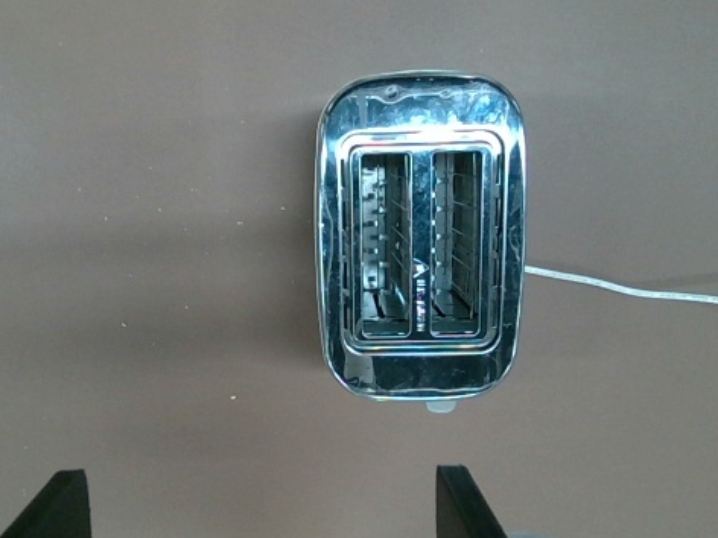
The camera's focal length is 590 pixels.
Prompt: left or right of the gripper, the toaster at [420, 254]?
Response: For the toaster at [420, 254], it's right.

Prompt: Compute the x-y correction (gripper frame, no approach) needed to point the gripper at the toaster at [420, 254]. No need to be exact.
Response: It's 10 cm to the right and 3 cm up in the gripper's frame.

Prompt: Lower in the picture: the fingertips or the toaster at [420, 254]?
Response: The fingertips are lower in the picture.

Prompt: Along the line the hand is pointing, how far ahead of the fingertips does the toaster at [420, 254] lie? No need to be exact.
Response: Estimated 29 cm.

